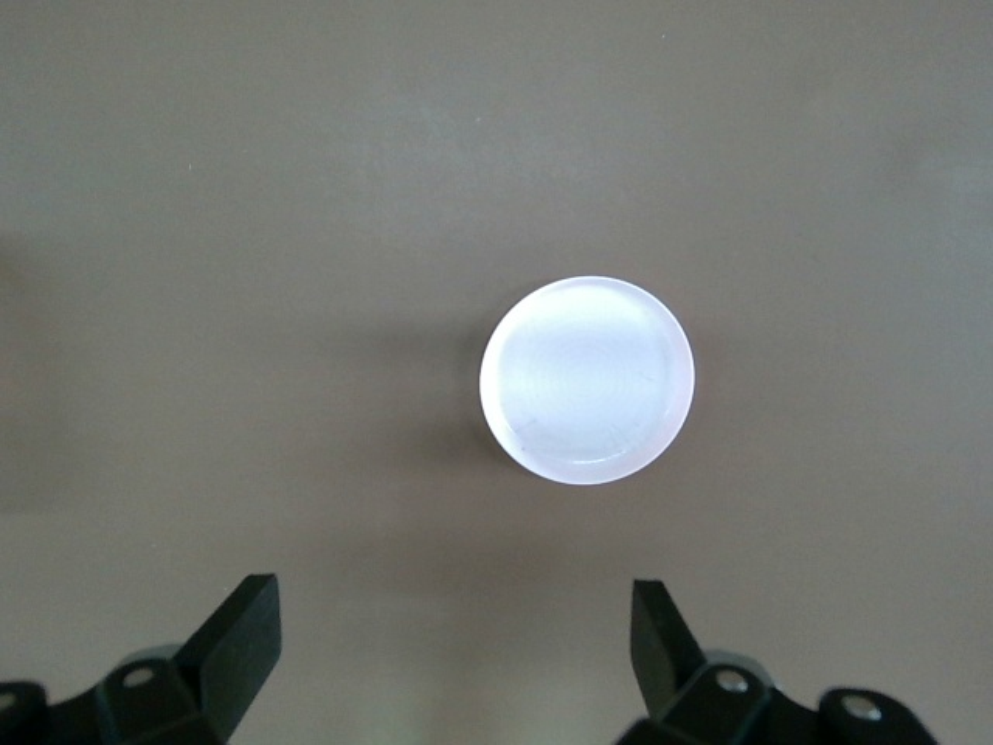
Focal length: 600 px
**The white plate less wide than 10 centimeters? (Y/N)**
N.

